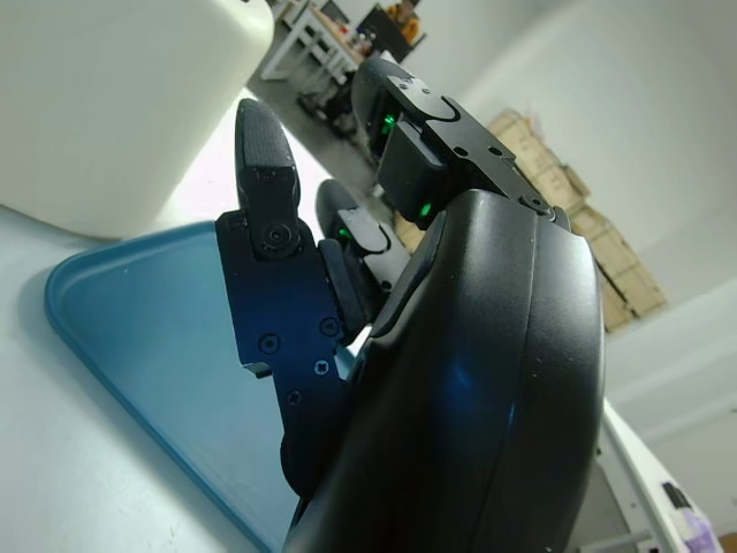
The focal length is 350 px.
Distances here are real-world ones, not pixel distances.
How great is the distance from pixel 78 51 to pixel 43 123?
0.041 meters

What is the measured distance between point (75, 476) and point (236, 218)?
0.506ft

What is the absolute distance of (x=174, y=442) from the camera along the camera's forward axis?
0.182 meters

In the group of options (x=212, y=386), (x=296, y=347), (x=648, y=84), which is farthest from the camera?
(x=648, y=84)

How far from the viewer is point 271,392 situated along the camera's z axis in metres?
0.244

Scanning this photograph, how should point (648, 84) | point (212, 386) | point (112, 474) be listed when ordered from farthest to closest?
point (648, 84), point (212, 386), point (112, 474)

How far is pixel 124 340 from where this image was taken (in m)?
0.193

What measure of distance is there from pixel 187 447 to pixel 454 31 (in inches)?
165.12

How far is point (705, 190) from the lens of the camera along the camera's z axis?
2.951 m

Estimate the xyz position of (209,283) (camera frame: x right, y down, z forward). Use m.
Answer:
(-0.111, 0.010, 0.260)

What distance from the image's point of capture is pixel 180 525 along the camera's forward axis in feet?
0.538

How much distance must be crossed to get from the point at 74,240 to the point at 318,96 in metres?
3.764

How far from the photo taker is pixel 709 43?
2.673 m

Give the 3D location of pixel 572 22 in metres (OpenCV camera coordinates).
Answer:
(1.920, -2.199, 3.012)

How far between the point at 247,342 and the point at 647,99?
4.085m

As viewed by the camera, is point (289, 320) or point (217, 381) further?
point (217, 381)

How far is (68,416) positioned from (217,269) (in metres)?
0.138

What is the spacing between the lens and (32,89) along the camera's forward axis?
0.495 feet

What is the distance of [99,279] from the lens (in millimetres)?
201

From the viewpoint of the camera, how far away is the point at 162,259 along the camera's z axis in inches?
9.50

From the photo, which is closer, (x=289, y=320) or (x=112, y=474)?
(x=289, y=320)

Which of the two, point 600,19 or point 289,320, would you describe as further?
point 600,19

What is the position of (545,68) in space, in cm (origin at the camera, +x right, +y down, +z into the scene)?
(173.4, -185.3, 315.0)
